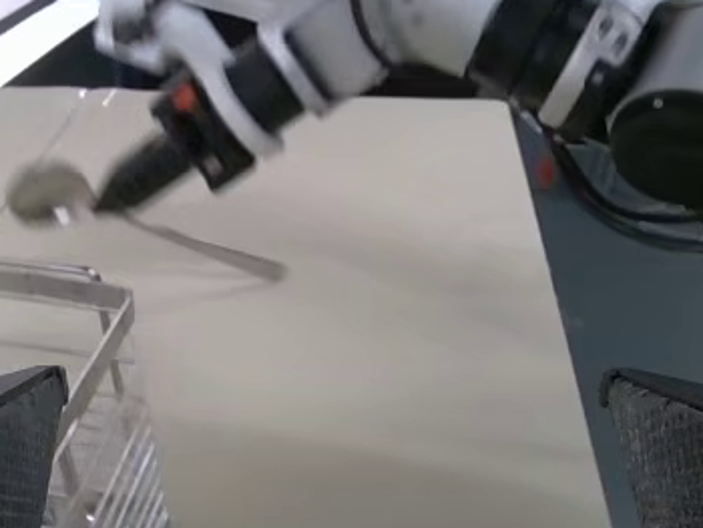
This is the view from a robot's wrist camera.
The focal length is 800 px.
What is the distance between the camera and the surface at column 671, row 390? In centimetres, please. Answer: I'd estimate 9.3 centimetres.
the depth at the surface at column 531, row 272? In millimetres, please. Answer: Around 523 millimetres.
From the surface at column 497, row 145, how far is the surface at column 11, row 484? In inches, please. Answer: Roughly 24.9 inches.
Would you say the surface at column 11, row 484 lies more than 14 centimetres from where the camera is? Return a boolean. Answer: false
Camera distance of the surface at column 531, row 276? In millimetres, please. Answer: 521 millimetres.
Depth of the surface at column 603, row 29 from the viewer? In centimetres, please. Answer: Estimated at 35.0 centimetres.
